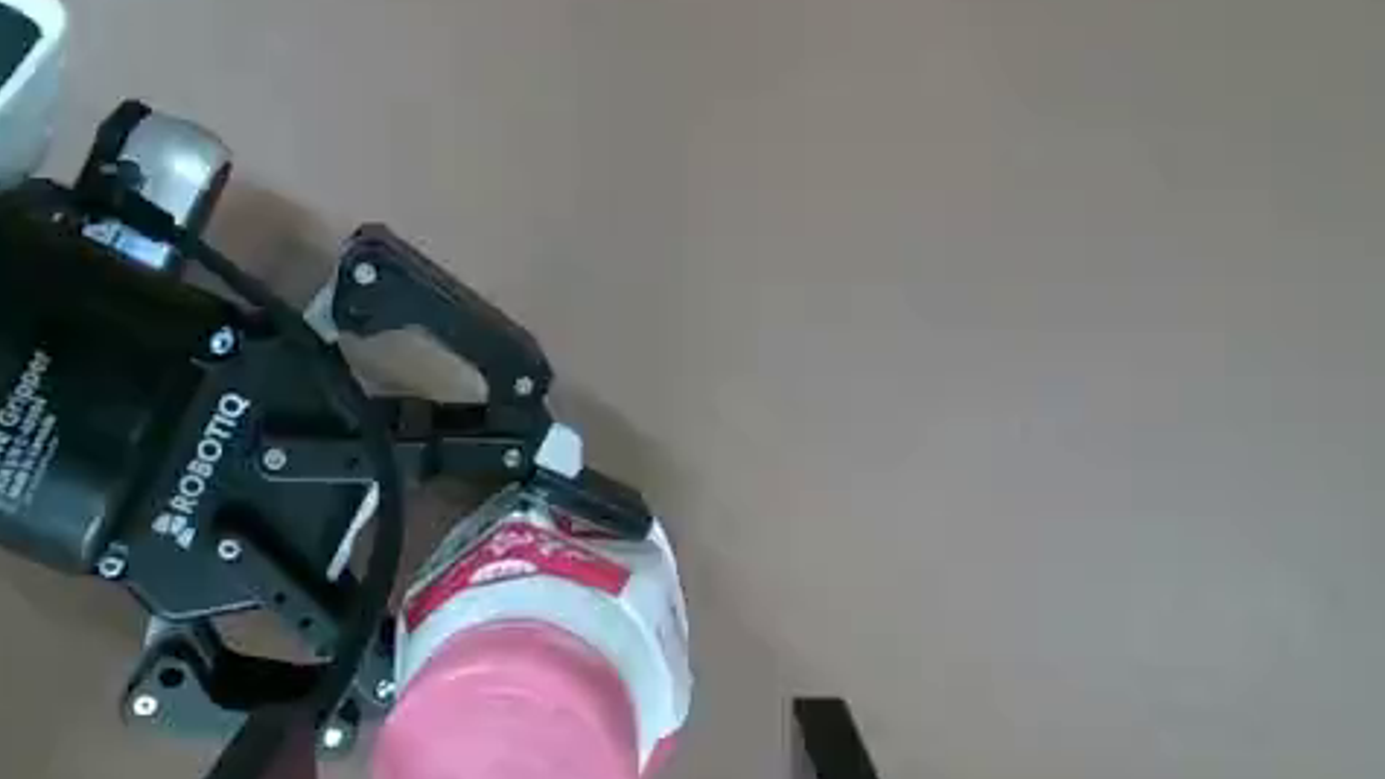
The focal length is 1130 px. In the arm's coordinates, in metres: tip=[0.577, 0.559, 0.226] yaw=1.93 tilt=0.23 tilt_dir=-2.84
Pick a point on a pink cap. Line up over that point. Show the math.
Pink cap: at (505, 765)
Going straight down, the gripper lands at: (563, 713)
Gap right in the image ≈ -0.009 m
Gap up in the image ≈ -0.007 m
Image right, in the arm's axes = (cos(yaw), sin(yaw)) = (cos(1.93), sin(1.93)) = (-0.352, 0.936)
Image up, in the arm's axes = (-sin(yaw), cos(yaw)) = (-0.936, -0.352)
Move = gap right · image right + gap up · image up = -0.009 · (-0.352, 0.936) + (-0.007) · (-0.936, -0.352) = (0.010, -0.006) m
Goal = tip + move = (0.577, 0.559) + (0.010, -0.006) = (0.587, 0.553) m
Length of the move = √(0.010² + (-0.006)²) = 0.012 m
Lined up already (within 0.02 m)? 0.012 < 0.02, so yes
